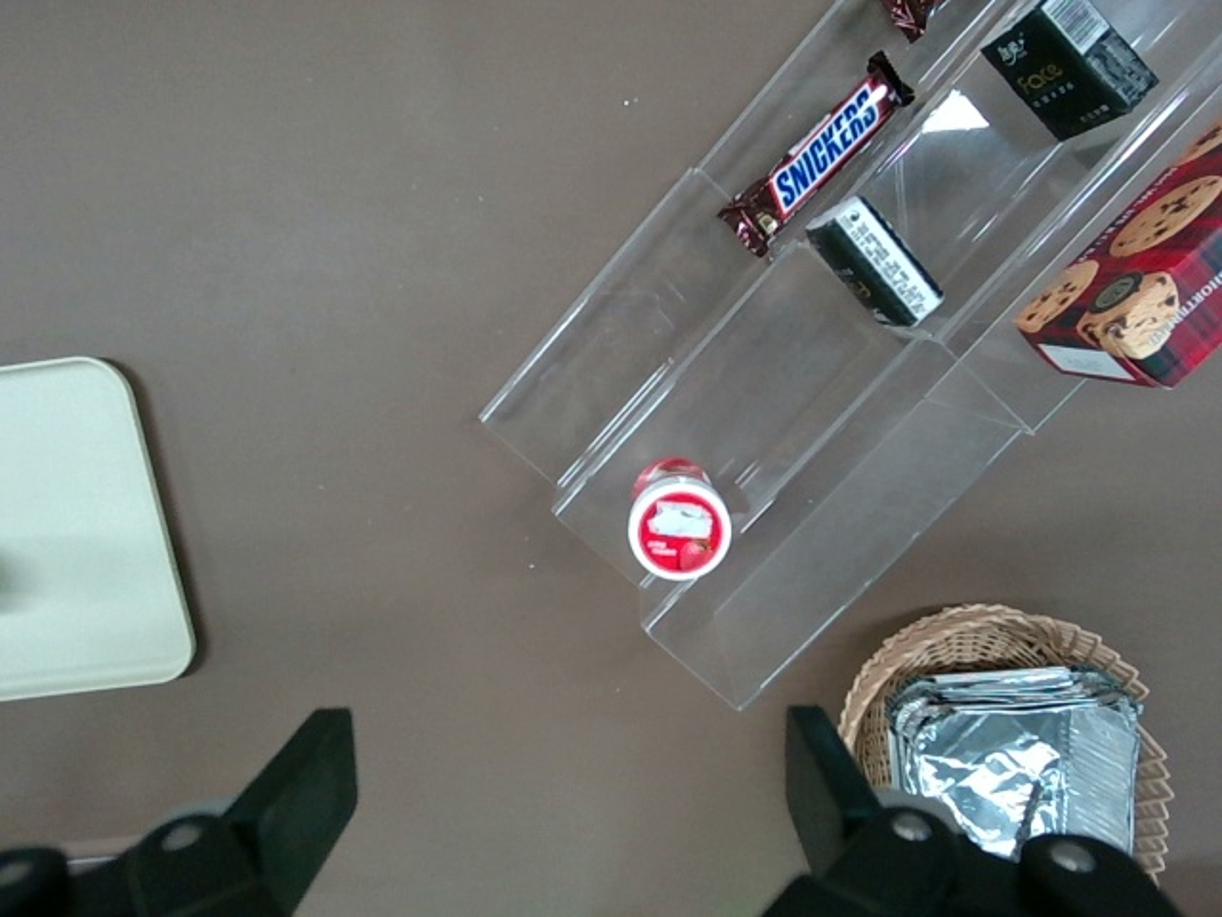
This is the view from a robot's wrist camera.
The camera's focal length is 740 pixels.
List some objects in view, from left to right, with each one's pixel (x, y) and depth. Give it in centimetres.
- white tray: [92, 597]; 59.3 cm
- red and white container: [678, 522]; 39.1 cm
- Snickers candy bar: [758, 213]; 48.3 cm
- clear acrylic tray: [833, 440]; 49.7 cm
- small black box: [860, 247]; 38.8 cm
- wicker basket: [961, 639]; 52.8 cm
- silver foil package: [1016, 757]; 53.3 cm
- small black box: [1064, 60]; 37.5 cm
- red cookie box: [1142, 304]; 30.5 cm

